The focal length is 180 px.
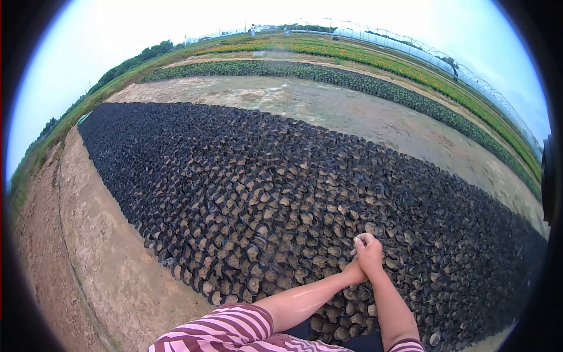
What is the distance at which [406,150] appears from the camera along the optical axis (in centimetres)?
143.0

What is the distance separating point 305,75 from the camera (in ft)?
9.613

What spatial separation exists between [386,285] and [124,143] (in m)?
2.506

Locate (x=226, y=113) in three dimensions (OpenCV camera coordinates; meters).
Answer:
(-0.570, -0.676, 1.687)

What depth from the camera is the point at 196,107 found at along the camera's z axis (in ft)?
6.133

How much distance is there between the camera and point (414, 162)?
121.2 centimetres

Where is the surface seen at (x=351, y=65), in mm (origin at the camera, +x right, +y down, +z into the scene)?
(2368, -3960, 4980)

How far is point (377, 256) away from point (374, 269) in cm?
3.4

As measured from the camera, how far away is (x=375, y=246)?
0.402m

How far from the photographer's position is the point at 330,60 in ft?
17.193

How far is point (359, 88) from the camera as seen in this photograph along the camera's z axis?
2.540 meters

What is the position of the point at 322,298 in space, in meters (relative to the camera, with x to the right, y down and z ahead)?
(0.095, 0.278, 0.350)

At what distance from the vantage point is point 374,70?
4.785 m

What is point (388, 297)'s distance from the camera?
0.313 meters
